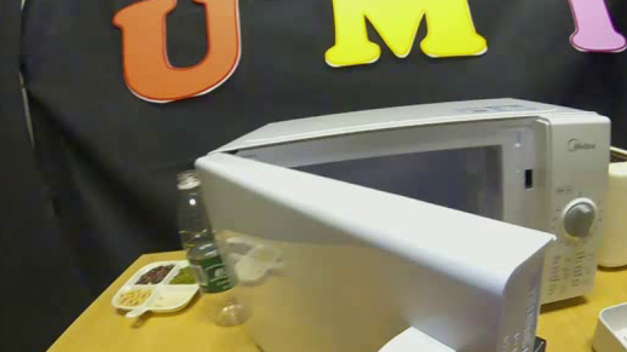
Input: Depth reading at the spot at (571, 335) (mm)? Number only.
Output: 299
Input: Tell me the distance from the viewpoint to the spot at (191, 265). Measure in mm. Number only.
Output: 448
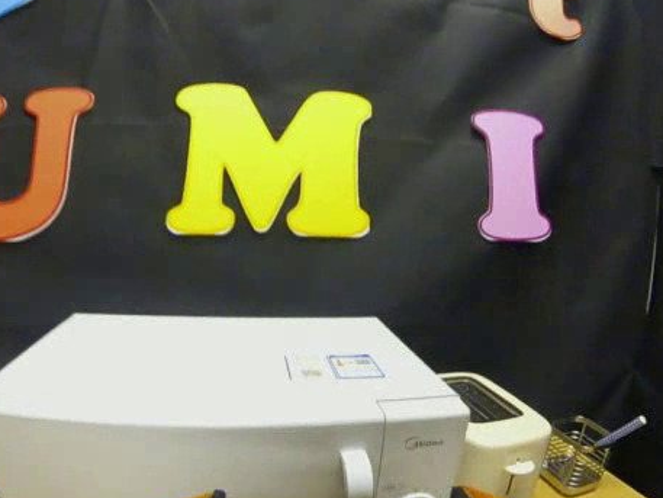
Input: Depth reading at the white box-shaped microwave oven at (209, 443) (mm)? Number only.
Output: 276
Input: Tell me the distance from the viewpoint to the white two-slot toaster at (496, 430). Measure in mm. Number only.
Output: 416
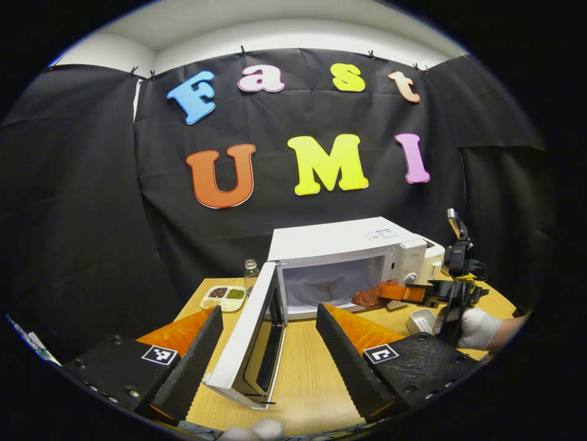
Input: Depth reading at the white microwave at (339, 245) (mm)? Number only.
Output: 454
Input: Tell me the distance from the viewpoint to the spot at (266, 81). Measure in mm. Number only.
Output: 694
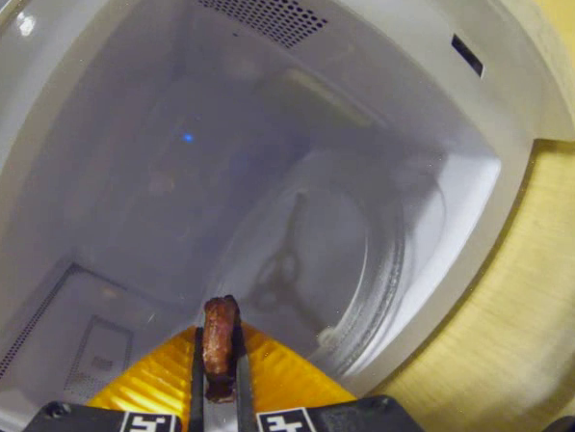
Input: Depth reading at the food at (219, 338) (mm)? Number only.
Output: 109
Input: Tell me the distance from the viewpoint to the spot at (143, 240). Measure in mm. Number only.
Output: 304
